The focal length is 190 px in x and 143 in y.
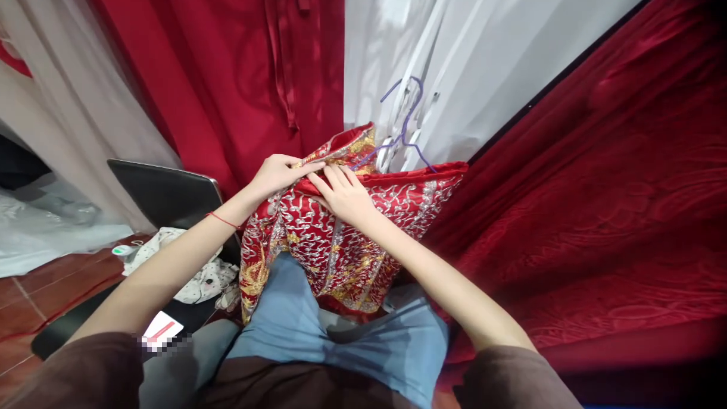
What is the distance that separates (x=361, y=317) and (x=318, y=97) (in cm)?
117.1

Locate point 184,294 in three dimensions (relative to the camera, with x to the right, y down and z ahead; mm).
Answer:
(-511, 346, 443)

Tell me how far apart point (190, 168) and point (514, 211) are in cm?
69.2

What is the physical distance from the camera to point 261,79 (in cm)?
33.2

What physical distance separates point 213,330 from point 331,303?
2.048 feet

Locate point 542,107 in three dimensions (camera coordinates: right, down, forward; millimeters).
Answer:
(311, -229, 411)

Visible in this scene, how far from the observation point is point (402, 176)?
1.244 feet

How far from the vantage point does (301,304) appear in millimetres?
472

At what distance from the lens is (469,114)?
559 millimetres

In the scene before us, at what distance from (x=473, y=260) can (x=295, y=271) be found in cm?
45.8

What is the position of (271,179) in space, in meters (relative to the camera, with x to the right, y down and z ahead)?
(-0.133, -0.049, 0.250)

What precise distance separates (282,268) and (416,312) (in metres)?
0.387

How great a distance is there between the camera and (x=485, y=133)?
0.583m

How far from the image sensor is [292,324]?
40.9 cm

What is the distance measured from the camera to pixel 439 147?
641 millimetres

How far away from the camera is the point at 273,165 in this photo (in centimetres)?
26.4

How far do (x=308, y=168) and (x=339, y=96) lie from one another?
35.3cm

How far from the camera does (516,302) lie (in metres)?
0.340
